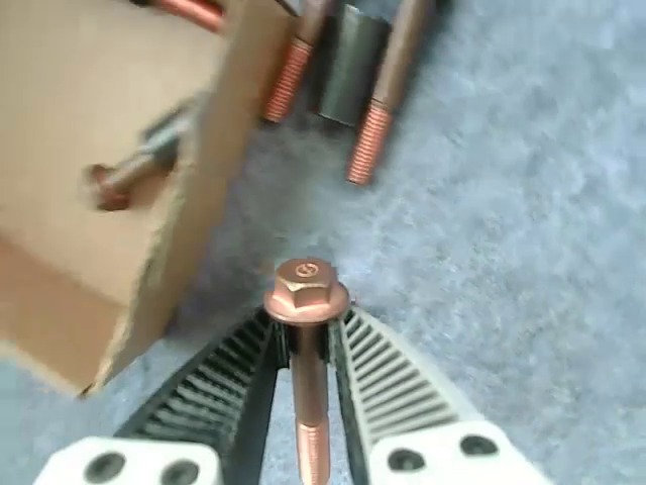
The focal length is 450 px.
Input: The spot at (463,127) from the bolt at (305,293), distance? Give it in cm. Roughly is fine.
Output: 9 cm
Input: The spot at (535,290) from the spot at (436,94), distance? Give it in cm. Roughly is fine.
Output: 8 cm
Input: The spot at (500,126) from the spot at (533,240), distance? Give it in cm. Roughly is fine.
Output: 4 cm
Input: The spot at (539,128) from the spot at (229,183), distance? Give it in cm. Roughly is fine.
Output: 11 cm
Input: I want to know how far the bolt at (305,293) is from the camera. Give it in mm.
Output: 116 mm
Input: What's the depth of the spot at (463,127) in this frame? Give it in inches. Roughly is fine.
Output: 6 in
